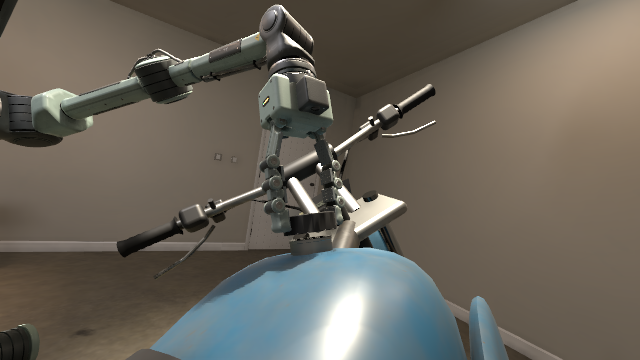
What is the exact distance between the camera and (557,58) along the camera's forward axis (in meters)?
1.727

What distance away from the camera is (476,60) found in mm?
2252

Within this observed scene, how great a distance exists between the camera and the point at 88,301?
1.552 metres

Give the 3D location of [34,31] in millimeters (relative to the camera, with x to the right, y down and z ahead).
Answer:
(-2659, -1383, 2136)

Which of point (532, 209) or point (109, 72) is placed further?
point (109, 72)

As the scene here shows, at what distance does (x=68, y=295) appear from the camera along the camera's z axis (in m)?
1.586

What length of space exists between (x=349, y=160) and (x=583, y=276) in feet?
9.311

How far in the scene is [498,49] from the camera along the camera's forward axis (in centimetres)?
209.2

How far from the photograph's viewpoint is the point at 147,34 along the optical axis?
2540 millimetres

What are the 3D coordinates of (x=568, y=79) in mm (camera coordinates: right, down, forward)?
(1796, -726, 1658)

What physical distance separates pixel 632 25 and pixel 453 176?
1.410 meters

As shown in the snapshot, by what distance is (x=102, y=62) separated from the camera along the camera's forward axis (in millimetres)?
2370

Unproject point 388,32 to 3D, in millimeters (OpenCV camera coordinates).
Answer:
(678, -1460, 2271)

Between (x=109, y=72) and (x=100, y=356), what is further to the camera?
(x=109, y=72)

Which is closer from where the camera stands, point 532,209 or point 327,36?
point 532,209

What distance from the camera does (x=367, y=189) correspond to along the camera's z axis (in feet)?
11.054

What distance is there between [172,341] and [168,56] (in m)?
0.509

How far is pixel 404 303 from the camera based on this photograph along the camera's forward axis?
158mm

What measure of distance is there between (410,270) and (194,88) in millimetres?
3255

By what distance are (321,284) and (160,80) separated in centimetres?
51.3

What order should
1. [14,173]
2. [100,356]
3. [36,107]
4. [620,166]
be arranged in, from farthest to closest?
[14,173] → [620,166] → [100,356] → [36,107]

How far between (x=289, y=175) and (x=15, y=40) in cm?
334.3

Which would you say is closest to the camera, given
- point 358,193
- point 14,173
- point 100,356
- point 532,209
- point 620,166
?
point 100,356
